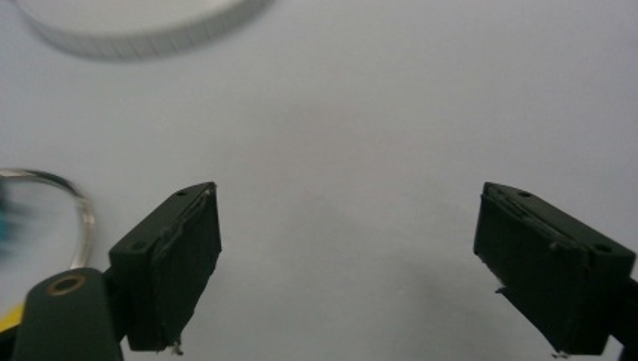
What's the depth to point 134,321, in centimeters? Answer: 6.3 centimeters
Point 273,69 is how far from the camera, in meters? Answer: 0.176 meters
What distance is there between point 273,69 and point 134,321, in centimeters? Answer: 14.3 centimeters
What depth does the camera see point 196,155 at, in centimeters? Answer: 14.9 centimeters
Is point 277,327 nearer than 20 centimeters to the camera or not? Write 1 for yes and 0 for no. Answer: 1
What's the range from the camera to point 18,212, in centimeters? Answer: 13.6 centimeters
